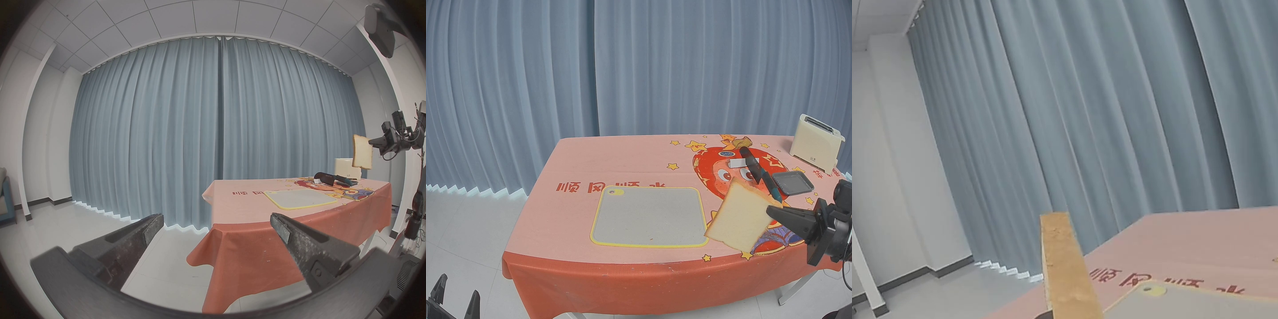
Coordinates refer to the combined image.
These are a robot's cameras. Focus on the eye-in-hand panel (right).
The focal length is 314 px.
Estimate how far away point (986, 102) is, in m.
2.364
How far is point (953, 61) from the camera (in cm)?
264.3
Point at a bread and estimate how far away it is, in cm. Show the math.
Pixel: (1067, 283)
Edge pixels: (1045, 291), (1090, 278)
Size in pixels = √((1090 − 1045)² + (291 − 278)²) = 47 px
Actual size ≈ 1.5 cm
Depth = focal length × actual size / size in pixels = 314 × 1.5 / 47 = 10.0 cm
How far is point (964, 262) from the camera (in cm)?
347.5
